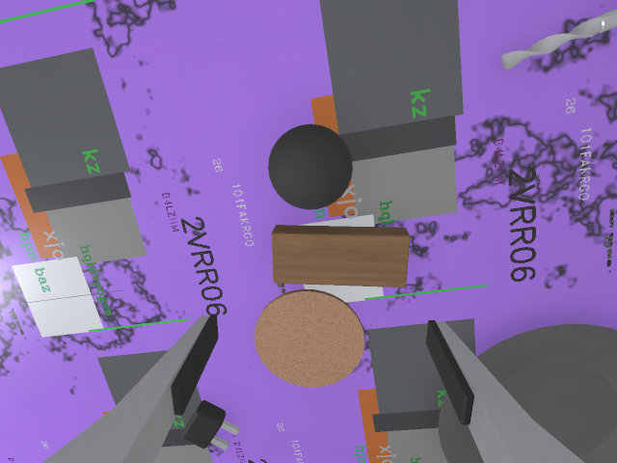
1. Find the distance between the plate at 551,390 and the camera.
12.8 inches.
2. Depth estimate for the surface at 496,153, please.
10.8 inches.
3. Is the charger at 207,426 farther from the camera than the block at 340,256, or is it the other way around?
The charger.
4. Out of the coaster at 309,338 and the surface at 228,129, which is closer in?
The surface at 228,129.
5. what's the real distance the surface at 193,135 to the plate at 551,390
14.1 inches.
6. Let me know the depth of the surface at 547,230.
11.3 inches.
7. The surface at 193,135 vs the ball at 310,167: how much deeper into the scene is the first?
2.2 inches.
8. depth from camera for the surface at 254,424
14.4 inches.
